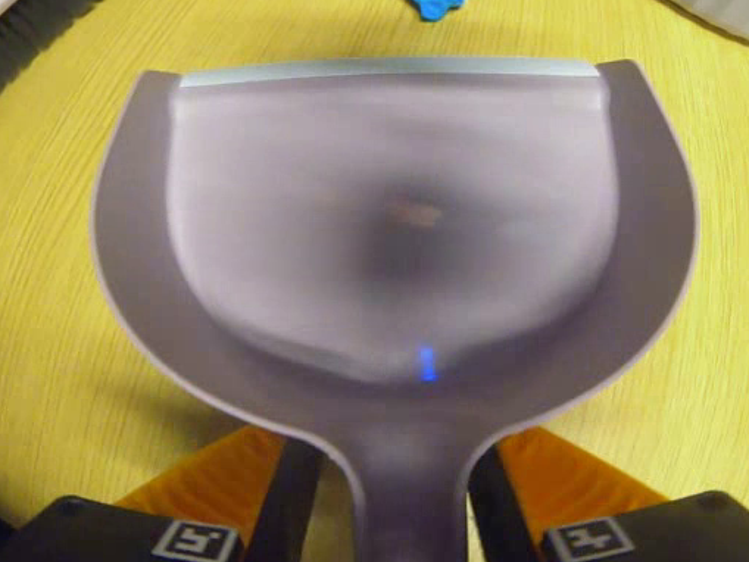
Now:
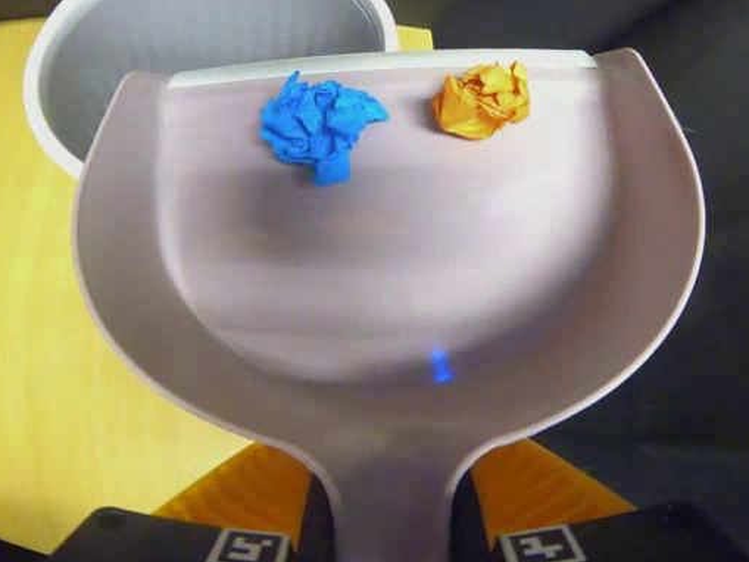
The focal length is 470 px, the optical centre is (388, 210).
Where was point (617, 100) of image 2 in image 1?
moved
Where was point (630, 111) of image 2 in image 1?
moved
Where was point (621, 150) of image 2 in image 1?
moved
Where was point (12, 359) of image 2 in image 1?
hidden
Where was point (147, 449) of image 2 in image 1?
hidden
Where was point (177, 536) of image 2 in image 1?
on the gripper
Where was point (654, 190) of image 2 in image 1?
moved
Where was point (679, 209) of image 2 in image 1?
moved
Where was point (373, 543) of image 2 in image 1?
on the gripper
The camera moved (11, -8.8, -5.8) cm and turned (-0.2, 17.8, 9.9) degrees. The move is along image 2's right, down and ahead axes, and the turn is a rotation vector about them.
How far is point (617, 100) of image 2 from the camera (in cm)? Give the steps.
Match in image 1: it moved, so can't triangulate
Depth by eye ≈ 17.0 cm
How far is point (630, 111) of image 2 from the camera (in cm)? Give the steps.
Match in image 1: it moved, so can't triangulate
Depth by eye ≈ 16.4 cm
